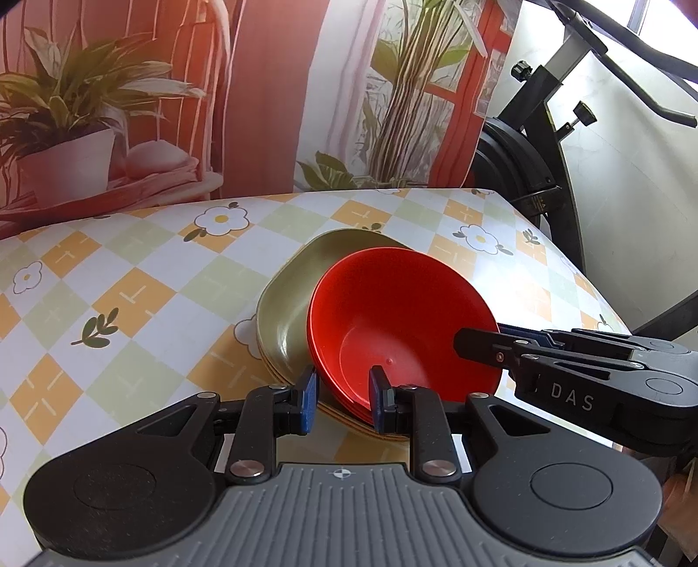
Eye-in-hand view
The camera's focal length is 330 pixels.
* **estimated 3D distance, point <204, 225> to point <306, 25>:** 28.1 cm
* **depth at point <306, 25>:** 30.2 cm
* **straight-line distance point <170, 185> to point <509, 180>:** 68.9 cm
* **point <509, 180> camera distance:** 65.4 cm
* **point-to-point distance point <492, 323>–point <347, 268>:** 9.5 cm
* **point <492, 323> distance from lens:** 18.5 cm
